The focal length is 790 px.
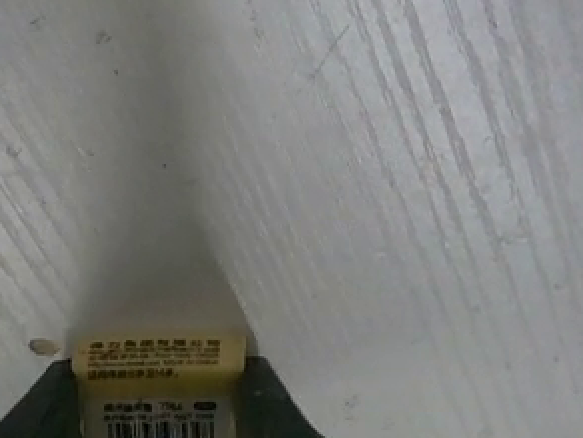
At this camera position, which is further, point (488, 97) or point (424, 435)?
point (424, 435)

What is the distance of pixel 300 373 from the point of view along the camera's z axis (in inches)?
5.96

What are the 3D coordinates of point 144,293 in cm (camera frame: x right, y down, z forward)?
(-2.7, 1.3, 14.2)

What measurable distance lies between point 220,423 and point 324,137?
53 millimetres

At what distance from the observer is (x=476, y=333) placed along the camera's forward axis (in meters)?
0.152

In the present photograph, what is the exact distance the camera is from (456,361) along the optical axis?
0.154 metres

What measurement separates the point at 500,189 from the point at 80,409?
0.079 m

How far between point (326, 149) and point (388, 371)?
0.152ft

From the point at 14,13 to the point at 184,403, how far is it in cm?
7.0

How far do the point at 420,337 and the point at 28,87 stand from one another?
3.29 inches

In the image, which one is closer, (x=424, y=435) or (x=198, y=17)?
(x=198, y=17)

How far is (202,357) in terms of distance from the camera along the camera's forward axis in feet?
0.456

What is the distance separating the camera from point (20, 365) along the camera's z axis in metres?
0.145

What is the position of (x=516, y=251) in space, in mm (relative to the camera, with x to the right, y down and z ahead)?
(39, 6, 146)

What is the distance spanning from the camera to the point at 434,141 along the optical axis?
0.448ft

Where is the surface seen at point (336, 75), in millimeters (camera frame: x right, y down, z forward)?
(7, -23, 130)

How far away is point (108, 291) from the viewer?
0.141m

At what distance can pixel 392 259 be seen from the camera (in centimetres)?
14.4

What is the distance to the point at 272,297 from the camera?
0.144 m

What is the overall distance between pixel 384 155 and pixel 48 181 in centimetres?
5.7
